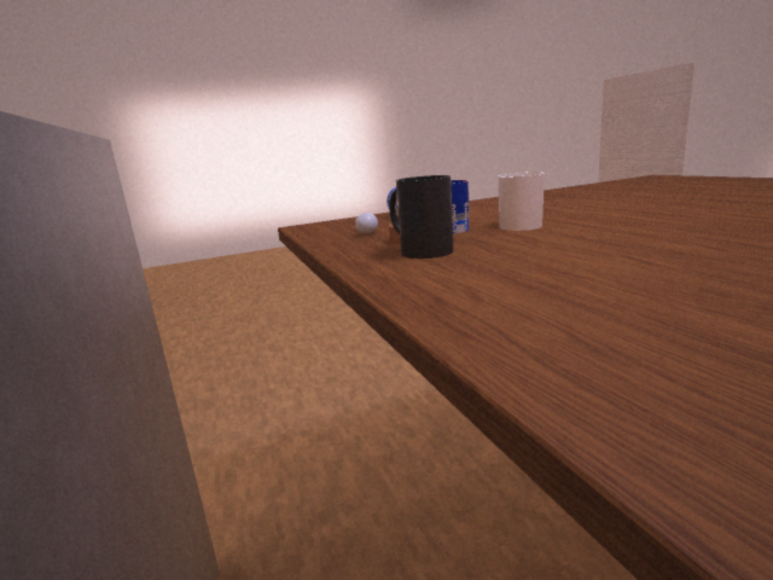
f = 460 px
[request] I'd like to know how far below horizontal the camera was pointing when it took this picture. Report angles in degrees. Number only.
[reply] 17
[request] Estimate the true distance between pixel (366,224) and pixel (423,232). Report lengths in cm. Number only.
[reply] 20.7
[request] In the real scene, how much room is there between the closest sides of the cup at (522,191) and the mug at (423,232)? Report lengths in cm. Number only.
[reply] 14.1
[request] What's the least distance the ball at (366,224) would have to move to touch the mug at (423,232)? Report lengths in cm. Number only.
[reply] 10.8
